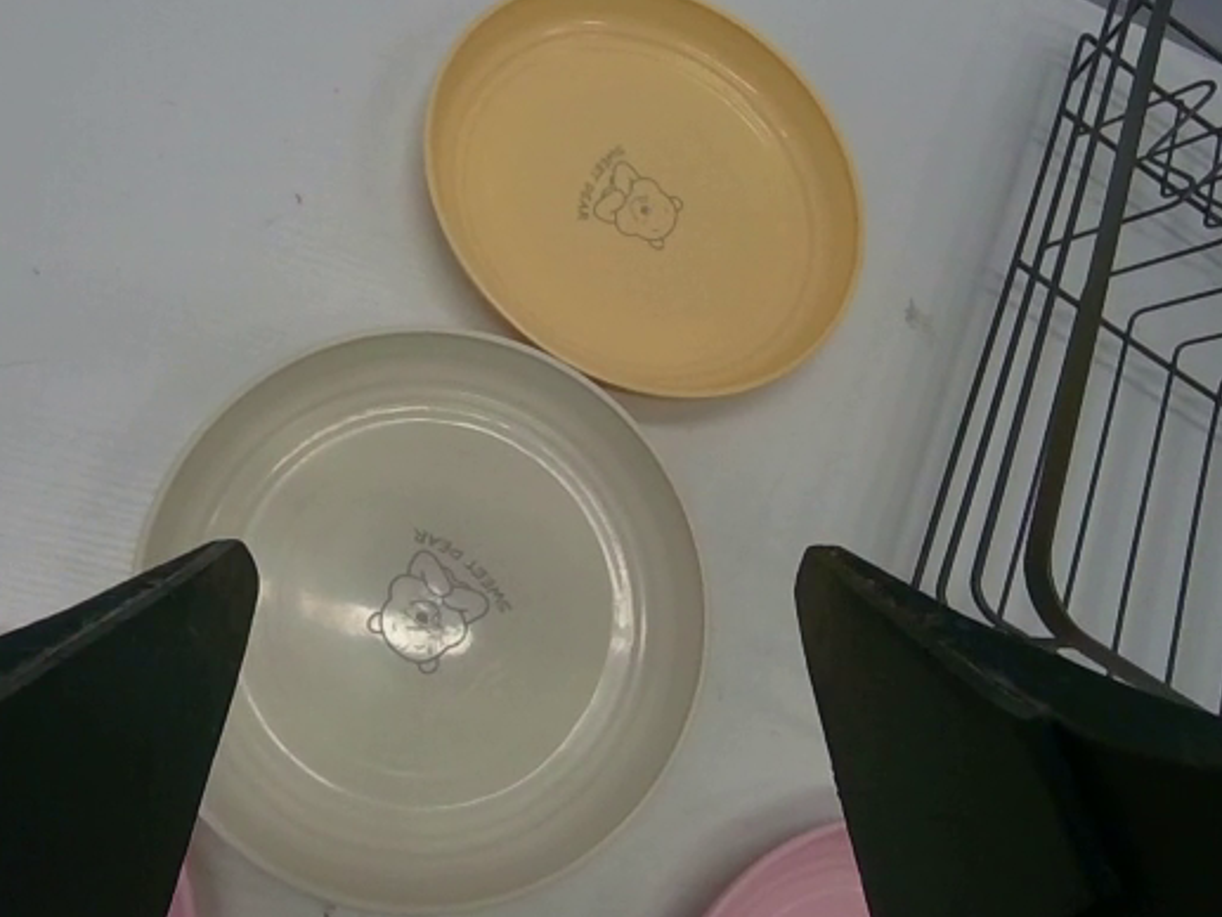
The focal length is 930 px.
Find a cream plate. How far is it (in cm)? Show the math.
Location: (405, 464)
Edge pixels: (355, 341), (509, 892)
Size in the image = sqrt((509 - 355)^2 + (892 - 341)^2) = 572 px
True size: about 19.4 cm
Depth = focal length * true size / size in the image = 930 * 19.4 / 572 = 31.5 cm
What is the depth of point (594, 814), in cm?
31.6
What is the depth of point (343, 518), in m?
0.332
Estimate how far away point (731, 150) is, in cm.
43.0
